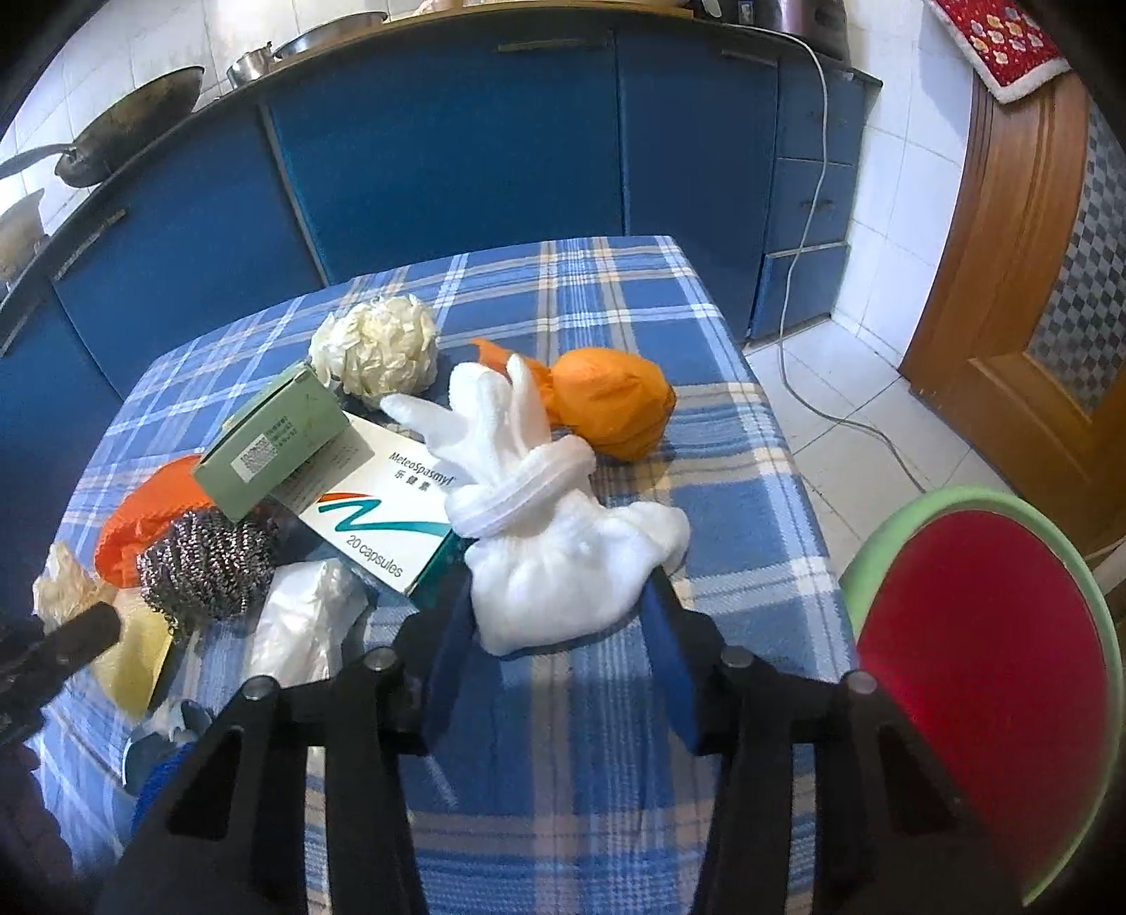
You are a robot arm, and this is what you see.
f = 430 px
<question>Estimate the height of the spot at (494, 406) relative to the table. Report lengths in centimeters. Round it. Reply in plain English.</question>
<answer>The spot at (494, 406) is 5cm above the table.</answer>
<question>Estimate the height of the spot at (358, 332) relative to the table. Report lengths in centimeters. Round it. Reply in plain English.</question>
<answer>The spot at (358, 332) is 4cm above the table.</answer>
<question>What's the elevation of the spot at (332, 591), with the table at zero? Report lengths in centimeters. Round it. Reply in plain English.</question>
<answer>Measured up from the table, the spot at (332, 591) is at 2cm.</answer>
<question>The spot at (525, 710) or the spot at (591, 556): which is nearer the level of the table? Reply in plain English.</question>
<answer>Of the spot at (525, 710) and the spot at (591, 556), the spot at (525, 710) is lower.</answer>
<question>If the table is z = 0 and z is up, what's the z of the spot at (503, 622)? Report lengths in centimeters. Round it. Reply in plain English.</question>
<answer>Measured up from the table, the spot at (503, 622) is at 2cm.</answer>
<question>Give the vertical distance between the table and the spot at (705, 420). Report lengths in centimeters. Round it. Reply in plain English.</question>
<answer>Relative to the table, the height of the spot at (705, 420) is 0cm.</answer>
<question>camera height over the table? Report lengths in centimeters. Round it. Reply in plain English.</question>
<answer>The camera is 13cm above the table.</answer>
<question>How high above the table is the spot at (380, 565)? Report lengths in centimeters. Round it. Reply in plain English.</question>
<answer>Relative to the table, the height of the spot at (380, 565) is 2cm.</answer>
